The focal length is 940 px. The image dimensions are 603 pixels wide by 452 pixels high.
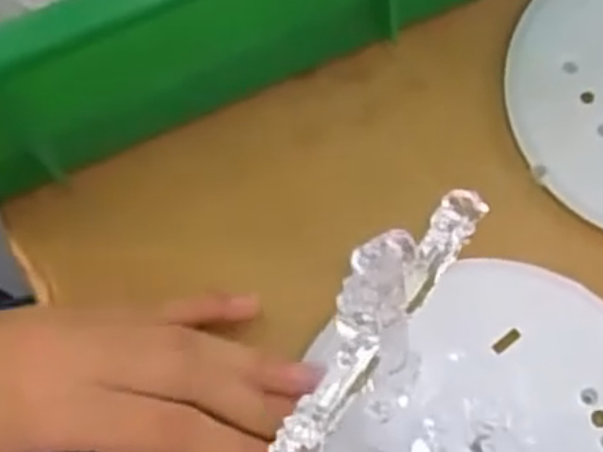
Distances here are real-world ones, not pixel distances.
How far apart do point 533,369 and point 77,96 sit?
17.4cm

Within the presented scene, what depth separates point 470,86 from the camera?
0.36m

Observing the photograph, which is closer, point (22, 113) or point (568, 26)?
point (22, 113)

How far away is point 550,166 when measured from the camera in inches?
13.47

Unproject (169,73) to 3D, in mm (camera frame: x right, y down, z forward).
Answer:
(-44, -51, 331)

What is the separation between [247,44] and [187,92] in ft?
0.10

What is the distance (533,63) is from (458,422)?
0.15 metres

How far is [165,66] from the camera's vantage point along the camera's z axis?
0.32m

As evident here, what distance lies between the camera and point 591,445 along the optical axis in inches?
11.66

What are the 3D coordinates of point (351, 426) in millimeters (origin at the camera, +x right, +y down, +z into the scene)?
(16, 64, 297)

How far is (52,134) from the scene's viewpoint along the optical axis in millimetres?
337

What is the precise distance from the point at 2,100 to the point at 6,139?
0.03 metres

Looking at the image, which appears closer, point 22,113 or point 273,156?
point 22,113

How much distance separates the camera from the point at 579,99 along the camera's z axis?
1.145 feet

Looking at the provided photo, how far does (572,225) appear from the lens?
1.099 feet

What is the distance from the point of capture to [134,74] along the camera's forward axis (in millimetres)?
321

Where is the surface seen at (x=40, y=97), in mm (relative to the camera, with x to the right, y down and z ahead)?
(-79, -39, 307)

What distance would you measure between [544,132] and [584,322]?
0.08 meters

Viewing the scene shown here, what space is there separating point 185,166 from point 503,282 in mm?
129

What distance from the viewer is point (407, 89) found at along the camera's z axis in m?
0.37
